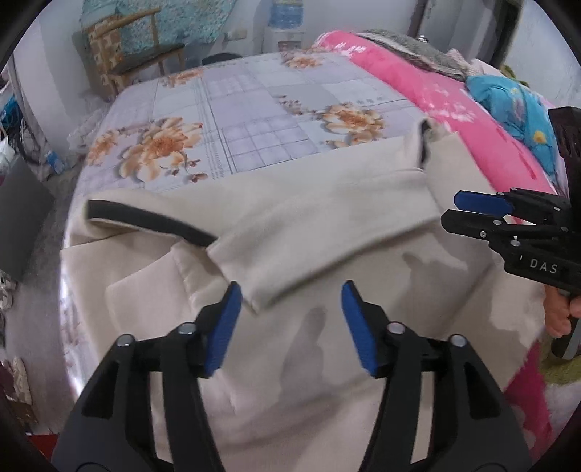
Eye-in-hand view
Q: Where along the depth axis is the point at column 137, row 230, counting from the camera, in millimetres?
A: 154
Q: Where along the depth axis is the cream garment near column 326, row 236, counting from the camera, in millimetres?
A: 146
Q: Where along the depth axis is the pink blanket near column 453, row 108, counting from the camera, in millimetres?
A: 315
